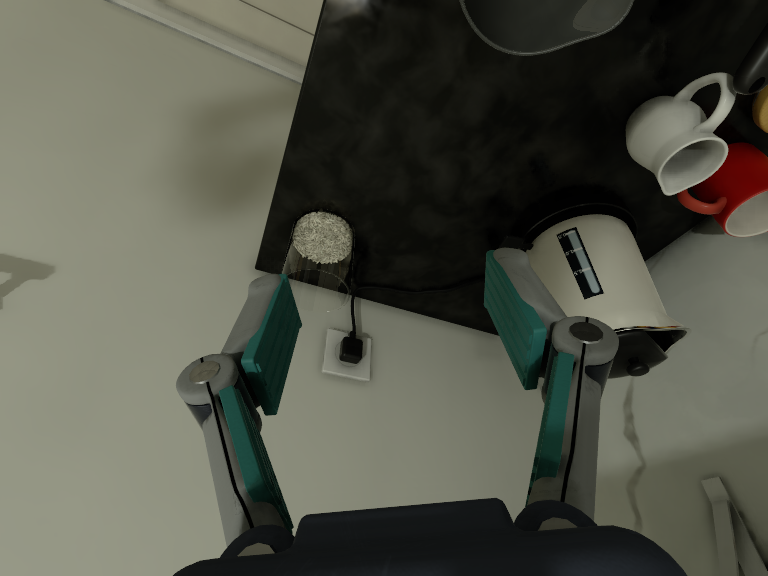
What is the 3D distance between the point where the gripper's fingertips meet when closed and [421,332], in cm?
63.5

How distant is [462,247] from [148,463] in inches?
20.90

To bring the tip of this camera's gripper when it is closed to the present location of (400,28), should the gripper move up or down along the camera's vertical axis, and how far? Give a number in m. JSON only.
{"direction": "up", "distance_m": 0.273}

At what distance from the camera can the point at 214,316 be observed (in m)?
0.604

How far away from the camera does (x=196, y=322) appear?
586 mm

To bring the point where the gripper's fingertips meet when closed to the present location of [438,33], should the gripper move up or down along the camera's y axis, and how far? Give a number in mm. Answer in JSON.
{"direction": "up", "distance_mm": 270}

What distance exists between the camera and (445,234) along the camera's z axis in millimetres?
613

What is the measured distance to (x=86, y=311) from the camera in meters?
0.531

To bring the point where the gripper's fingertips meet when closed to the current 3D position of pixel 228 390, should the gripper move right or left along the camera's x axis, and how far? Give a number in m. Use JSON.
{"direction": "left", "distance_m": 0.041}

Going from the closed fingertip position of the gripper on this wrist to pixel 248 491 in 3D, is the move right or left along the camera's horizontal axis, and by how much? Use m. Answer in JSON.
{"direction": "left", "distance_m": 0.028}

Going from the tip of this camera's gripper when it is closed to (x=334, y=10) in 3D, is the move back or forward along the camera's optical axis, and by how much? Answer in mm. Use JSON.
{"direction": "forward", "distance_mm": 246}

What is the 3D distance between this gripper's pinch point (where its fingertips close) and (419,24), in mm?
376

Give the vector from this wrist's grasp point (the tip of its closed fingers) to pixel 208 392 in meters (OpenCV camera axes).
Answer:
(-0.045, 0.020, -0.043)

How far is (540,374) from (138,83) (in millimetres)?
1068

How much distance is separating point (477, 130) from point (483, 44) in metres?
0.096

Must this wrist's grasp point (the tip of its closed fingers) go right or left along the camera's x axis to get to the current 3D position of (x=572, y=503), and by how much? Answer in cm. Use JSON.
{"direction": "right", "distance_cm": 3.3}

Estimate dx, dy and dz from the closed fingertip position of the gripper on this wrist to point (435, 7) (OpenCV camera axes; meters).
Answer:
(0.049, -0.285, 0.243)

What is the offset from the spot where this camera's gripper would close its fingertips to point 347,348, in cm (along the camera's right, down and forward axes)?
(-6.3, 9.5, 49.3)

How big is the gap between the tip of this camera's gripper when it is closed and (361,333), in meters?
0.571

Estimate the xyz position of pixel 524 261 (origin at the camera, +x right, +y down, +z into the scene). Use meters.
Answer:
(0.047, -0.009, 0.126)
